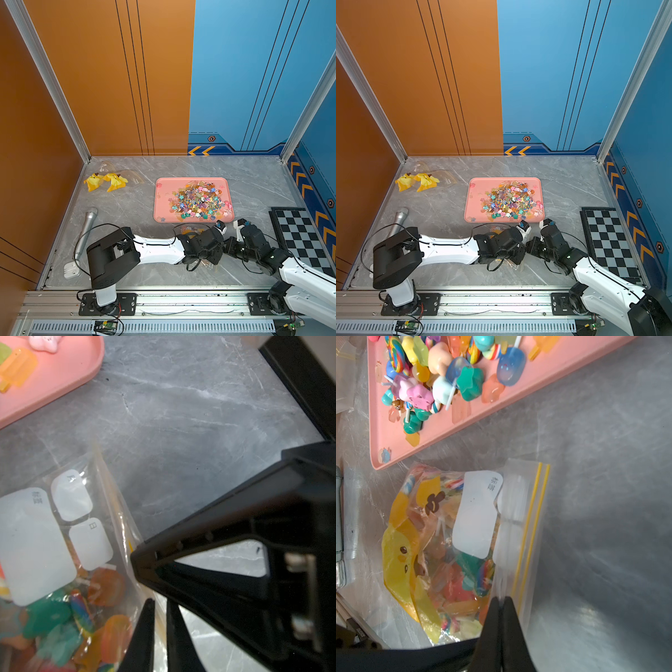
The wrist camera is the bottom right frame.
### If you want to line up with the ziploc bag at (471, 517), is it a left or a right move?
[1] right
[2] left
2

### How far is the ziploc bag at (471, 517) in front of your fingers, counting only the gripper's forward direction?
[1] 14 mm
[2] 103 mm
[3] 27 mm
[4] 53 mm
4

